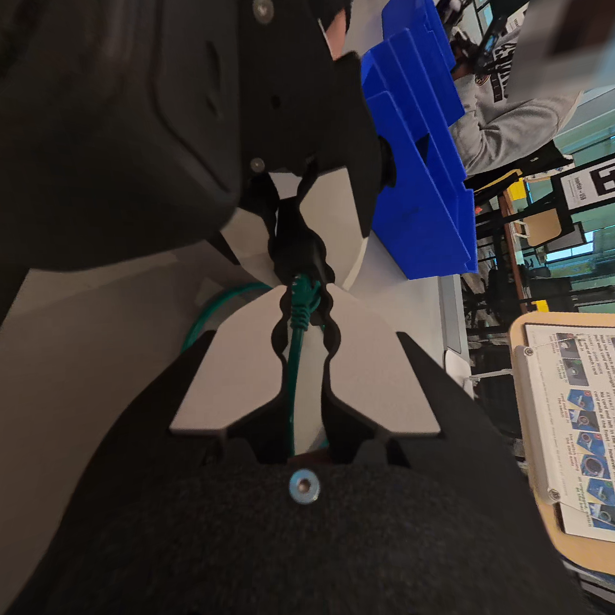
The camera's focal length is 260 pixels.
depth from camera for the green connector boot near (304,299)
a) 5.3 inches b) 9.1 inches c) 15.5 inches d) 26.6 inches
a
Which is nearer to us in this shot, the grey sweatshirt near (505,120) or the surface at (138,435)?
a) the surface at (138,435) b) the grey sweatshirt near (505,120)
a
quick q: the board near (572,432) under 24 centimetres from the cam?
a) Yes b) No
b
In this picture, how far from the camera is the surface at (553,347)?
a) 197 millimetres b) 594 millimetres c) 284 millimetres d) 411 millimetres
d
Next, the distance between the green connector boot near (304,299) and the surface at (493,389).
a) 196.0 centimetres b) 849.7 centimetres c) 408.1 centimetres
a
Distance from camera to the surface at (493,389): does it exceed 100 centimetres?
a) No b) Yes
b
